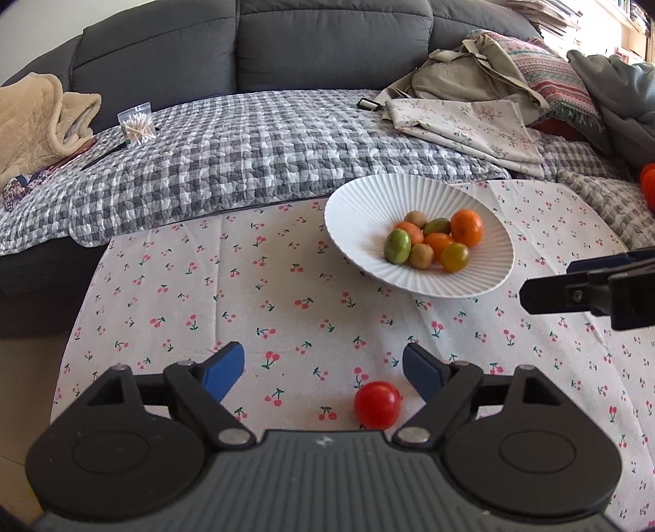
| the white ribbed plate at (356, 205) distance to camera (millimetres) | 358 |
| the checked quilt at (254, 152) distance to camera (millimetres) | 419 |
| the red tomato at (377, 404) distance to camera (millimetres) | 198 |
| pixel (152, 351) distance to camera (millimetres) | 257 |
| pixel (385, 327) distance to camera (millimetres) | 274 |
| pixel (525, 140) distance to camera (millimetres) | 473 |
